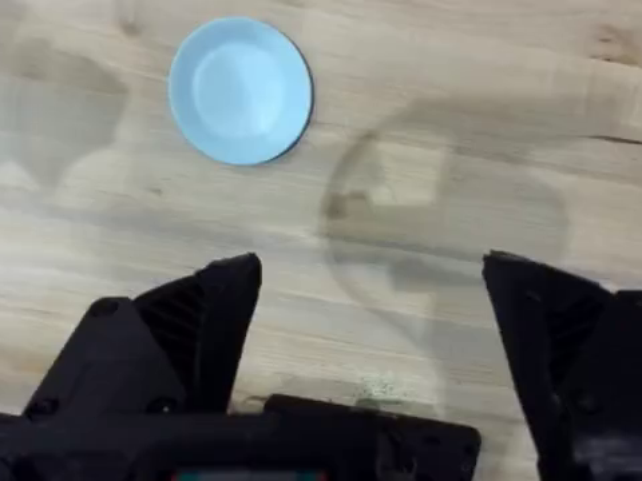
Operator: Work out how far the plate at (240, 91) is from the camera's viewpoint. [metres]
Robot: 0.401 metres
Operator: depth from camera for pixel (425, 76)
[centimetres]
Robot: 38.5 centimetres
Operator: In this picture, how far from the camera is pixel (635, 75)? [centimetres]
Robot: 36.3 centimetres
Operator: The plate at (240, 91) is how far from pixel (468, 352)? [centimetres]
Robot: 29.7 centimetres
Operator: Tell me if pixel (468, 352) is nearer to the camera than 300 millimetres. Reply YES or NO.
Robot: NO
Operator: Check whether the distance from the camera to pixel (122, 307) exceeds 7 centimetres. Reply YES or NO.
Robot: YES
